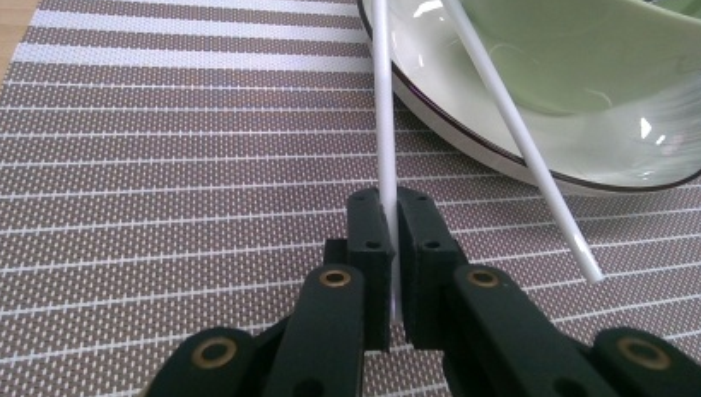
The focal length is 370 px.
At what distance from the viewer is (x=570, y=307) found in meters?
0.138

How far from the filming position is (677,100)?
7.34 inches

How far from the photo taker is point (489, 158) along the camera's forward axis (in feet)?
0.439

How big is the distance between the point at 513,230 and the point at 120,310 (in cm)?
14.2

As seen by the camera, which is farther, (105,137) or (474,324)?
(105,137)

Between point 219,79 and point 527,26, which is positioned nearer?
point 527,26

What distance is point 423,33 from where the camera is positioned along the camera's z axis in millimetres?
194

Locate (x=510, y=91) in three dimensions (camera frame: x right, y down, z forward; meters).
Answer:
(0.073, -0.048, 0.168)

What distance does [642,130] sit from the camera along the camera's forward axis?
0.184 m

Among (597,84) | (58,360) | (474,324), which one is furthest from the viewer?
(597,84)

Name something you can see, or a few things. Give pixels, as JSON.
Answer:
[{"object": "plate", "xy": [500, 137]}, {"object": "white chopstick", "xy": [383, 122]}]

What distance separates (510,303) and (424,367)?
65 millimetres

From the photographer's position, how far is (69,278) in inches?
4.35

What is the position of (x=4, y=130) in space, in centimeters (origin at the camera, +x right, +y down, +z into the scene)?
(-12.3, -2.4, 13.0)

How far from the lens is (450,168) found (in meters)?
0.161

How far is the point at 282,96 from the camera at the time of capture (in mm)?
163

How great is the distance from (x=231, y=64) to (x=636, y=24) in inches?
6.01

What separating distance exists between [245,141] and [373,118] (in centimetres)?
5.7
